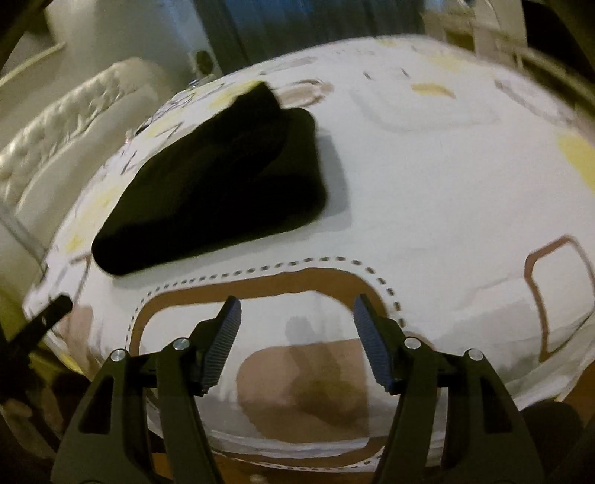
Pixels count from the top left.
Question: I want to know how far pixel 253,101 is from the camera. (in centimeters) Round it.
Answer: The camera is 21 centimeters from pixel 253,101.

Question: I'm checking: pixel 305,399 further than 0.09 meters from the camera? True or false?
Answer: True.

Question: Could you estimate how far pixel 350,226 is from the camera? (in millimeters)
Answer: 184 millimeters, roughly.

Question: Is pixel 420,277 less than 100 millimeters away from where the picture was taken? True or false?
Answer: False.

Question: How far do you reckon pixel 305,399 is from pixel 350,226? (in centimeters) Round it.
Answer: 13 centimeters or so.

